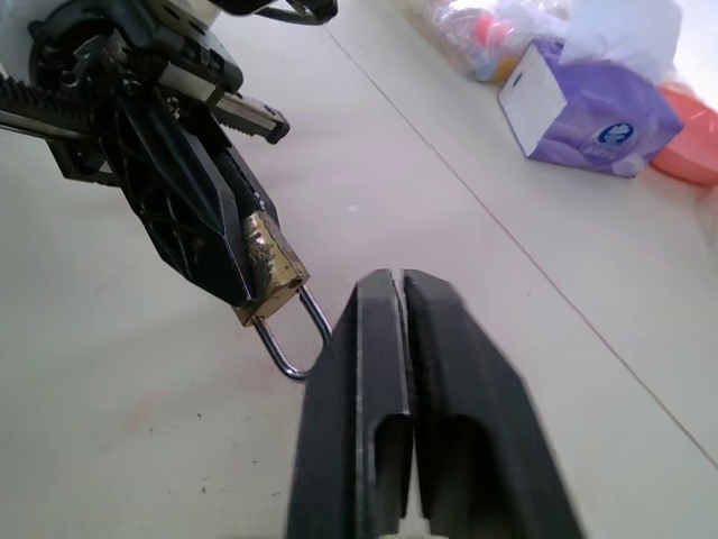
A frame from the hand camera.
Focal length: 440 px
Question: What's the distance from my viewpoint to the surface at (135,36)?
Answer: 11.8 centimeters

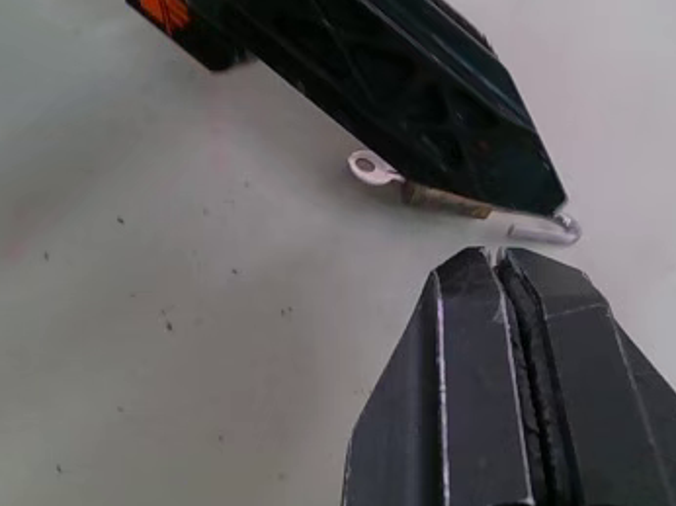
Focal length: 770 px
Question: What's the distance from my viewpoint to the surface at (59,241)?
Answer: 17.8 centimeters

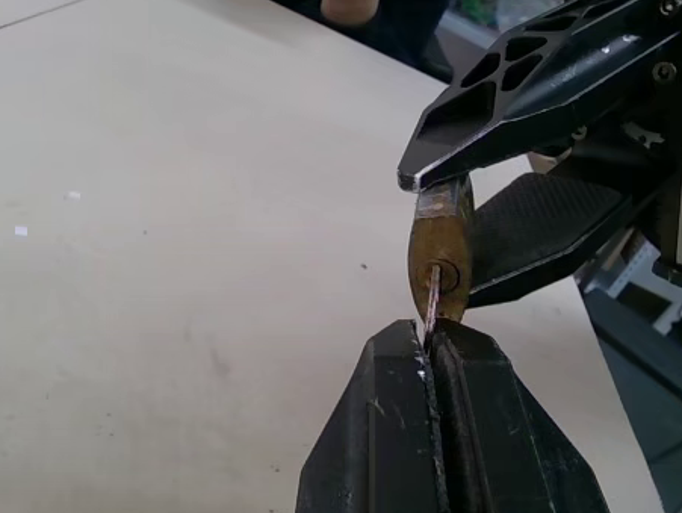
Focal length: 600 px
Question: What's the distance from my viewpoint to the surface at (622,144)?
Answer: 15.0 centimeters

